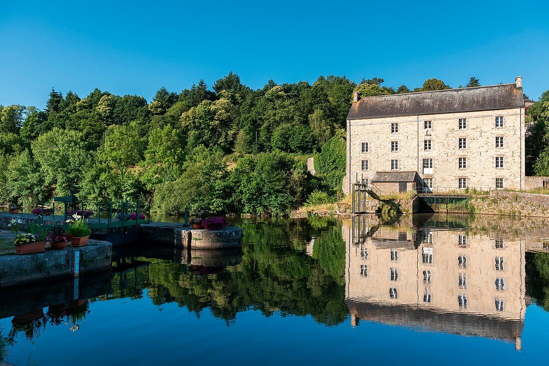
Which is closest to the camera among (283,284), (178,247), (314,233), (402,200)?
(283,284)

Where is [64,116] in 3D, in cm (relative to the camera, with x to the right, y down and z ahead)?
(-3900, -1238, 7306)

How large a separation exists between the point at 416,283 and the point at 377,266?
2342 millimetres

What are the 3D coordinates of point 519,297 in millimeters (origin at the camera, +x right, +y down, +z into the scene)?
(6346, 2976, 10172)

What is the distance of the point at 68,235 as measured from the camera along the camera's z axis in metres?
12.7

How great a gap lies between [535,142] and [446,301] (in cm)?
3686

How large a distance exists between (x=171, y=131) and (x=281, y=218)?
67.8 ft

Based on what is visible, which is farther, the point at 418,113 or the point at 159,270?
the point at 418,113

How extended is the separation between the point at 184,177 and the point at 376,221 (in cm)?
1739

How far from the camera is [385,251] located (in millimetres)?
16609

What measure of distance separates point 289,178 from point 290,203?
2465 millimetres

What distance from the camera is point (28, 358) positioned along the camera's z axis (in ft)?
23.1

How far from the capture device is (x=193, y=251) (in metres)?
17.3

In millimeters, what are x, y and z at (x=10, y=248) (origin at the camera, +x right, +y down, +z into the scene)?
(-8338, 2075, 12430)

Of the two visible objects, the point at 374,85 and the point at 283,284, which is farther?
the point at 374,85

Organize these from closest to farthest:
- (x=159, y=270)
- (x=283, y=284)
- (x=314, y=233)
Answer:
(x=283, y=284)
(x=159, y=270)
(x=314, y=233)

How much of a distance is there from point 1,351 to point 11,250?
7.63 m

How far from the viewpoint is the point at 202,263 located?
48.9 feet

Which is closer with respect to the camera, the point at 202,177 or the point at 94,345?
the point at 94,345

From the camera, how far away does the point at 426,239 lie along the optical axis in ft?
64.2

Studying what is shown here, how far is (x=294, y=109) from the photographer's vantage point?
5669cm

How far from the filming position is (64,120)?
71.7 m

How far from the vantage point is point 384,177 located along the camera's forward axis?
38.7 m
